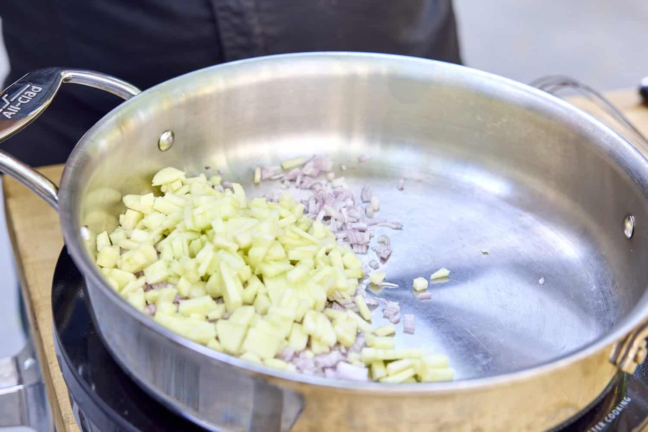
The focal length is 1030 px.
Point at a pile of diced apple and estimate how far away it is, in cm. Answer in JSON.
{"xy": [249, 278], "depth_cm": 50.5}
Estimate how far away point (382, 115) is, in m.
0.630
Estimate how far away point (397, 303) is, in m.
0.525
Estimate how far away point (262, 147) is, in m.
0.624
